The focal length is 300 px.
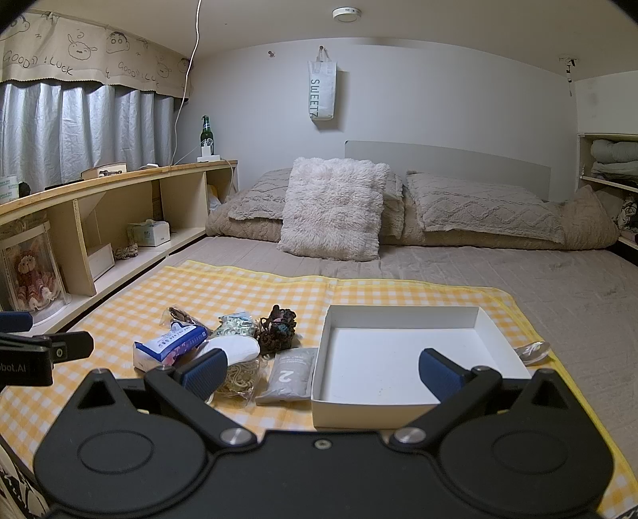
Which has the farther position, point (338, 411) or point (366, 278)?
point (366, 278)

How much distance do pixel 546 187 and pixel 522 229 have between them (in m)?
0.579

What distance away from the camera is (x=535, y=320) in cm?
57.4

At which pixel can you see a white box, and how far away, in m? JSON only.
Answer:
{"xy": [399, 311], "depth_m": 0.574}

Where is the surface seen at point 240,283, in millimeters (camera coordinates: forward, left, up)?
(786, 232, -17)

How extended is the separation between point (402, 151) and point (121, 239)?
1.312m

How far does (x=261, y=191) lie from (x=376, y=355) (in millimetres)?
892

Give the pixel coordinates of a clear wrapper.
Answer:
(532, 351)

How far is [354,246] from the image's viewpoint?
95.4 cm

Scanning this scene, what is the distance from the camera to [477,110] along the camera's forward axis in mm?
1187

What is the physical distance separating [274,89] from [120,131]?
0.771m

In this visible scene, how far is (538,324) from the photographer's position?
555 millimetres

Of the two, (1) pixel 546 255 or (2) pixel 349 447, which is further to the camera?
(1) pixel 546 255

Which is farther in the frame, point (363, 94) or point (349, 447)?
point (363, 94)

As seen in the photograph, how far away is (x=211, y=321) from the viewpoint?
600 mm

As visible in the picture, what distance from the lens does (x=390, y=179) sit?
1.248 meters

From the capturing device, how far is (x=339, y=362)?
489 millimetres

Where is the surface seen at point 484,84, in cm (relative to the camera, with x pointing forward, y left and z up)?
(112.1, -81.0, 97.9)

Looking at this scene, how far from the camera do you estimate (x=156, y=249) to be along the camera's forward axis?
927 millimetres
